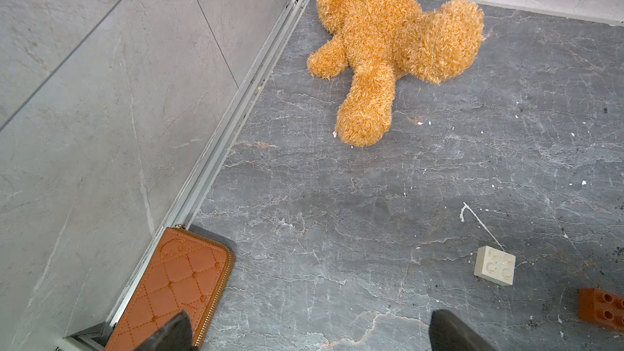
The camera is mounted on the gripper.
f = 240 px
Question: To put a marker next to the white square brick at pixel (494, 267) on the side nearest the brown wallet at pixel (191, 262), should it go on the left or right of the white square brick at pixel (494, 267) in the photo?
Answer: Left

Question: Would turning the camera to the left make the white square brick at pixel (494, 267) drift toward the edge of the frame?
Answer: Yes

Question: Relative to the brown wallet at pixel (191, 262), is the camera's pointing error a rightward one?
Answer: Yes

